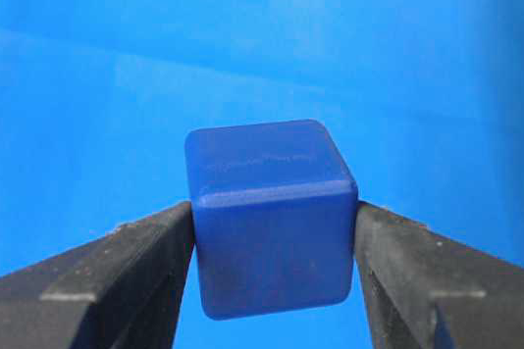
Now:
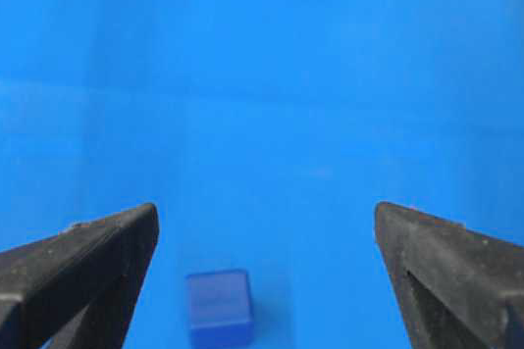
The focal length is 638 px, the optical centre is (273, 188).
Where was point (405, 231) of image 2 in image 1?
on the gripper
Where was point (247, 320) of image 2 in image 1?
hidden
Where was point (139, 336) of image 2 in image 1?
hidden
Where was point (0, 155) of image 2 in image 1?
out of view
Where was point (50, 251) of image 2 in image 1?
on the gripper
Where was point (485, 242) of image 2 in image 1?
on the gripper
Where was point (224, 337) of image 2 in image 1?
hidden
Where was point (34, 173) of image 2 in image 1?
out of view
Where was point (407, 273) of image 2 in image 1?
on the gripper
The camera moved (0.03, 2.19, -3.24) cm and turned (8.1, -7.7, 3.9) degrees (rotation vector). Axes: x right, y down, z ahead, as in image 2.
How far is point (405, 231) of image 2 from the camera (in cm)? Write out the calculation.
In image 1: it moves with the camera, so can't triangulate
Depth by eye ≈ 13.0 cm
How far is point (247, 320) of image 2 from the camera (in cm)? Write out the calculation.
In image 1: hidden, so can't triangulate
Depth by eye ≈ 39.9 cm
